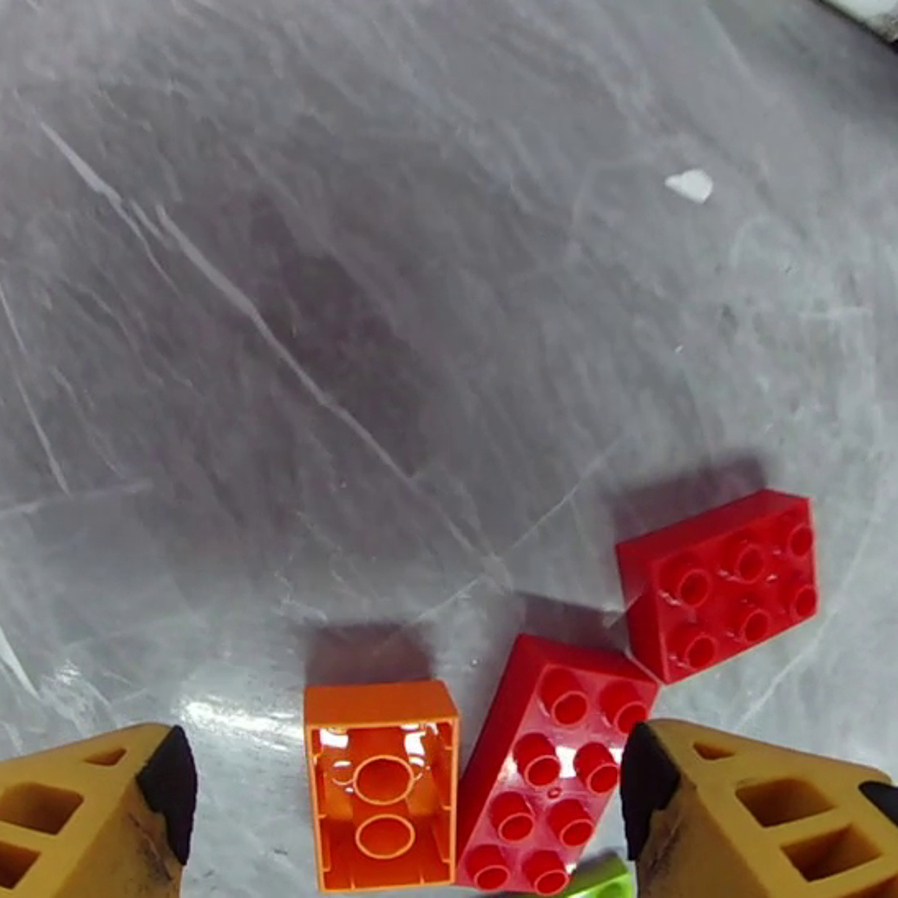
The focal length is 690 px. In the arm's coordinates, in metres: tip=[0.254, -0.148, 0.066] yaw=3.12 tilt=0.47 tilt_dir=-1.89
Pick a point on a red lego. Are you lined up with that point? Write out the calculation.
Red lego: pixel (721, 580)
Going straight down, the gripper lands at: (382, 626)
Error right in the picture ~ 0.076 m
Error up in the picture ~ 0.010 m
Picture right, in the arm's axes = (cos(yaw), sin(yaw)) = (cos(3.12), sin(3.12)) = (-1.000, 0.022)
Picture up, in the arm's axes = (-sin(yaw), cos(yaw)) = (-0.022, -1.000)
Move = error right * picture right + error up * picture up = 0.076 * (-1.000, 0.022) + 0.010 * (-0.022, -1.000) = (-0.076, -0.008) m
Goal = tip + move = (0.254, -0.148) + (-0.076, -0.008) = (0.178, -0.156) m
Length of the move = sqrt((-0.076)**2 + (-0.008)**2) = 0.076 m
Lined up (within 0.02 m)? 0.076 >= 0.02, so no
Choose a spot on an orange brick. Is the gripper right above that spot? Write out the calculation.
Orange brick: pixel (383, 739)
Going straight down, the gripper lands at: (382, 626)
Error right in the picture ~ -0.002 m
Error up in the picture ~ -0.019 m
Picture right, in the arm's axes = (cos(yaw), sin(yaw)) = (cos(3.12), sin(3.12)) = (-1.000, 0.022)
Picture up, in the arm's axes = (-sin(yaw), cos(yaw)) = (-0.022, -1.000)
Move = error right * picture right + error up * picture up = -0.002 * (-1.000, 0.022) + (-0.019) * (-0.022, -1.000) = (0.002, 0.019) m
Goal = tip + move = (0.254, -0.148) + (0.002, 0.019) = (0.256, -0.129) m
Length of the move = sqrt(0.002**2 + 0.019**2) = 0.019 m
Lined up (within 0.02 m)? 0.019 < 0.02, so yes
